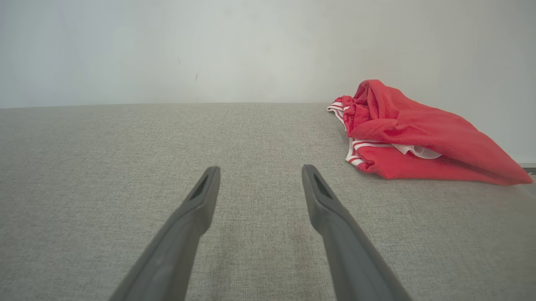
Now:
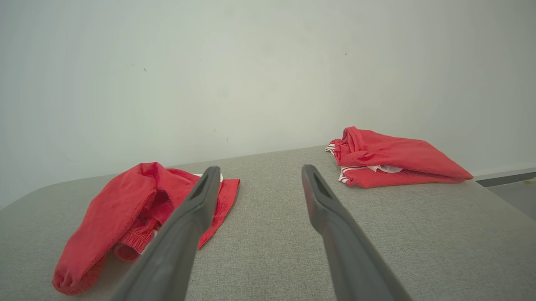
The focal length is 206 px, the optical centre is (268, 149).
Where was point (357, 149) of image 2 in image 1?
[383, 114]
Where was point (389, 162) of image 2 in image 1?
[430, 143]
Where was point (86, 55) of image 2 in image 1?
out of view
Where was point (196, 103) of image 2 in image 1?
[151, 15]
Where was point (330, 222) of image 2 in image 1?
on the gripper
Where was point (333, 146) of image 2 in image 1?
[339, 106]
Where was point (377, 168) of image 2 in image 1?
[409, 149]
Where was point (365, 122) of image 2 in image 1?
[379, 80]
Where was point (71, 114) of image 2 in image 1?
out of view
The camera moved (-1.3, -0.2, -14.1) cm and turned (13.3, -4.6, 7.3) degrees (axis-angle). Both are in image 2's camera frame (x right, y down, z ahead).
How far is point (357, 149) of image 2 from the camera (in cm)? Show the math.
In image 1: (383, 114)
Lens distortion: small
With the camera's turn undone = (383, 114) rotated by (-13.3, 4.6, -7.3) degrees = (400, 146)
Shift in x = 400 - 357 = 43 px
Pixels from centre = 400 - 268 = 132 px
Depth = (focal length × move right - pixels from centre × move ahead) / shift = (206 × (-1.3) - 132 × (-14.1)) / 43 = (-267.8 - (-1861.2)) / 43 = 1593.4 / 43 = 37.1 cm
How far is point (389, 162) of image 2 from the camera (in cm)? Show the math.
In image 1: (430, 143)
Lens distortion: small
With the camera's turn undone = (430, 143) rotated by (-13.3, 4.6, -7.3) degrees = (461, 169)
Shift in x = 461 - 389 = 72 px
Pixels from centre = 461 - 268 = 193 px
Depth = (focal length × move right - pixels from centre × move ahead) / shift = (206 × (-1.3) - 193 × (-14.1)) / 72 = (-267.8 - (-2721.3)) / 72 = 2453.5 / 72 = 34.1 cm
